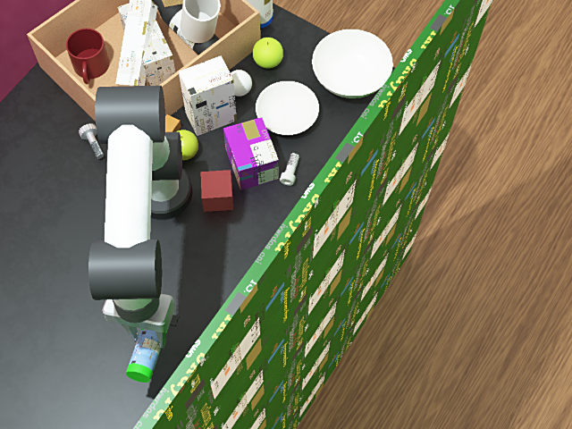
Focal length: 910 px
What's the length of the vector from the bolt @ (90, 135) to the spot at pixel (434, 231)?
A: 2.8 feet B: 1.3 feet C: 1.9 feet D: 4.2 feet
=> D
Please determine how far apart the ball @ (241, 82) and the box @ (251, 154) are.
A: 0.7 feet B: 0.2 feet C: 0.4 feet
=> A
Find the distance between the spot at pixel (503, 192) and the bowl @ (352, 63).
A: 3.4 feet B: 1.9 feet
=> A
